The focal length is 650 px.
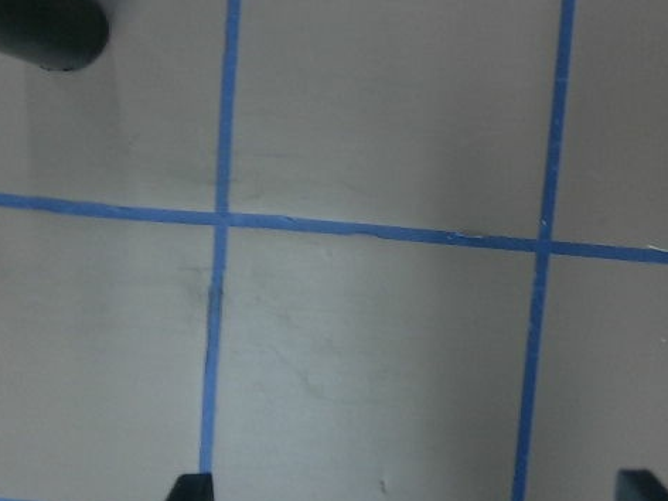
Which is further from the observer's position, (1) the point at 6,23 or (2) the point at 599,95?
(2) the point at 599,95

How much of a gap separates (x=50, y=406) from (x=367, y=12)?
1.253 ft

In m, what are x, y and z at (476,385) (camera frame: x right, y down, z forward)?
(0.107, 0.102, 0.490)

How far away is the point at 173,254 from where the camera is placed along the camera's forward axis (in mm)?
496

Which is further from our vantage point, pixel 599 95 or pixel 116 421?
pixel 116 421

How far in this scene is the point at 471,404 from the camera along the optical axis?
49.1 cm

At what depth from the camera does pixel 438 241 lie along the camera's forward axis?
483mm

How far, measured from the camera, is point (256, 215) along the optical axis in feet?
1.61

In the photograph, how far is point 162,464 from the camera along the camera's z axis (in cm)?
51.0

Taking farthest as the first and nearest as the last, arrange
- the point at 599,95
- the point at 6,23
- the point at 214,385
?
the point at 214,385 > the point at 599,95 > the point at 6,23

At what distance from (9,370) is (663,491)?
49.7 centimetres

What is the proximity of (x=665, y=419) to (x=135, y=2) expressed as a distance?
0.50 metres

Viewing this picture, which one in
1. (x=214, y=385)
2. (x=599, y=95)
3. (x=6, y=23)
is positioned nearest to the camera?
(x=6, y=23)

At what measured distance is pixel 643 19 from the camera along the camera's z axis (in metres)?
0.46

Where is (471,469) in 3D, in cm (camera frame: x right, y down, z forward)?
(10.5, 16.7, 49.5)

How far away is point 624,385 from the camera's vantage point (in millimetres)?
482

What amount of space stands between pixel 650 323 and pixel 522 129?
17.3cm

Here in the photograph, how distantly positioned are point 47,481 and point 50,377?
8.3 centimetres

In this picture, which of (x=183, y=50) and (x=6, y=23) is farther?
(x=183, y=50)

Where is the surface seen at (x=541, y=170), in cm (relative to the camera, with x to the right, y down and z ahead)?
(15.2, -5.9, 47.4)

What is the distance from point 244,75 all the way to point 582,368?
0.33 meters

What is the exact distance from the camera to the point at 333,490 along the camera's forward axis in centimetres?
50.3

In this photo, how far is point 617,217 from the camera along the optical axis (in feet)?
1.55
